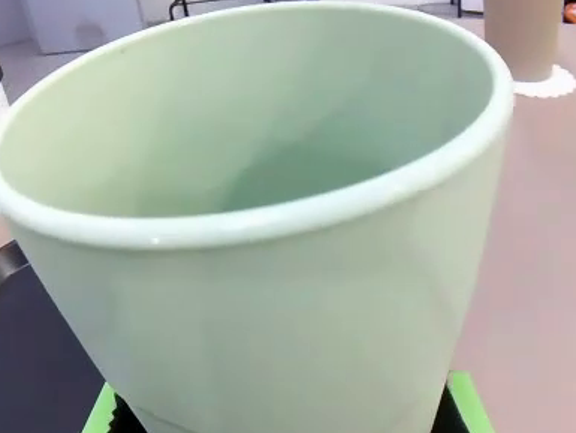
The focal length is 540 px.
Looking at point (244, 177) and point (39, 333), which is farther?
point (39, 333)

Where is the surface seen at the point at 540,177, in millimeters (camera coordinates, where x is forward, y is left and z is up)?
(328, -166, 26)

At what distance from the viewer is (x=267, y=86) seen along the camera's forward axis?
0.113 meters

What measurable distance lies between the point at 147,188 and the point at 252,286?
0.201 ft

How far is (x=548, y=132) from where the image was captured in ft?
1.224

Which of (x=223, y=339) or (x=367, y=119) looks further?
(x=367, y=119)

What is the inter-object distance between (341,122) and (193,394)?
6.6cm

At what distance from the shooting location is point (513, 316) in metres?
0.239

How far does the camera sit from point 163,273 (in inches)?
2.19

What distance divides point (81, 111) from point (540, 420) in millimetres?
200

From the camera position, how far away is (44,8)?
345.7 centimetres

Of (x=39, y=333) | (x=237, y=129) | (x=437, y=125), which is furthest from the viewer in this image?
(x=39, y=333)

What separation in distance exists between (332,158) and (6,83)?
393.9 cm

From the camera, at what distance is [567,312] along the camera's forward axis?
236 millimetres

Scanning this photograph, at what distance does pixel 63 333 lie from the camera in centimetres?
26.0

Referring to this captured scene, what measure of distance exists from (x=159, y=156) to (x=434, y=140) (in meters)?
0.056

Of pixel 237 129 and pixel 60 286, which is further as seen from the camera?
pixel 237 129

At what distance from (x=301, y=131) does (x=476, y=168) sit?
6.0cm

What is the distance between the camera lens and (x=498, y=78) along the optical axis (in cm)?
7.4

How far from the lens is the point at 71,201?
0.306ft

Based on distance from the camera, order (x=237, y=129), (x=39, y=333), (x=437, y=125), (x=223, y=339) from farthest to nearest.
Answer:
(x=39, y=333) → (x=237, y=129) → (x=437, y=125) → (x=223, y=339)

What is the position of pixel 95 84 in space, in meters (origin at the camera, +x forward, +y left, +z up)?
(0.096, 0.036, 0.025)

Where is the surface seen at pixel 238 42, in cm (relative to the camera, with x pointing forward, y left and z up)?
(11.0, 1.0, 3.7)
